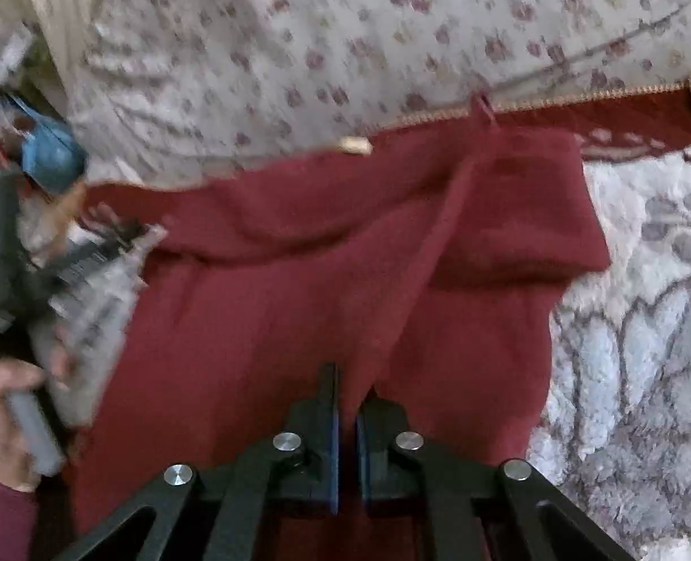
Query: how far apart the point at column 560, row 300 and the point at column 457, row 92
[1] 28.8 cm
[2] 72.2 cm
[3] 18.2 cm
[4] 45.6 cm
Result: 1
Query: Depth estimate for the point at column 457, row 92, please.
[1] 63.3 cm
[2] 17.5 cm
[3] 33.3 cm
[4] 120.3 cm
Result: 3
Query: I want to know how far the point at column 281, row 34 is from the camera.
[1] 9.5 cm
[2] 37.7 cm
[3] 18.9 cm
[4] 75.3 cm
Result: 2
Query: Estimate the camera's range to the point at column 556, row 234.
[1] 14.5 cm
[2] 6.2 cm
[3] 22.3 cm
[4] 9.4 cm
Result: 1
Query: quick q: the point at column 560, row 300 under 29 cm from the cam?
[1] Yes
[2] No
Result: 1
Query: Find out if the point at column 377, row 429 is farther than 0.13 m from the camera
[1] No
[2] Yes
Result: 1
